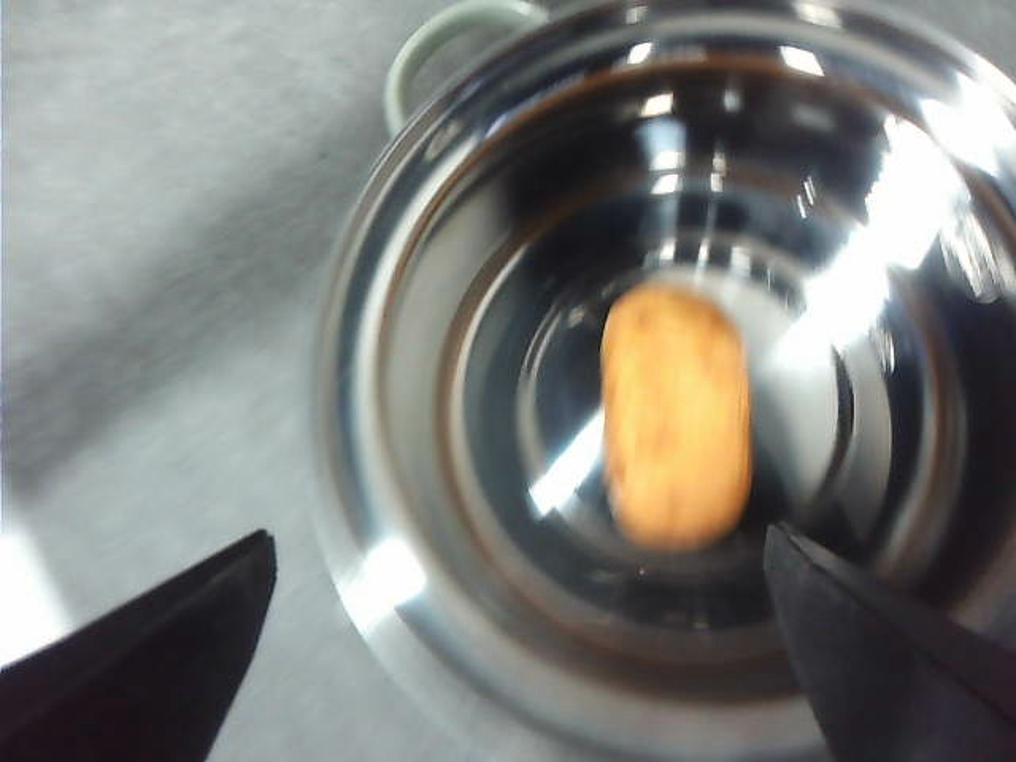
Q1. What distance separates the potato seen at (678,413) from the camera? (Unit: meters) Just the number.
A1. 0.242

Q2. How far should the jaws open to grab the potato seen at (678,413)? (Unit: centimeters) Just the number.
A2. 5.1

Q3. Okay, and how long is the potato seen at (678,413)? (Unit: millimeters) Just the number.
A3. 94

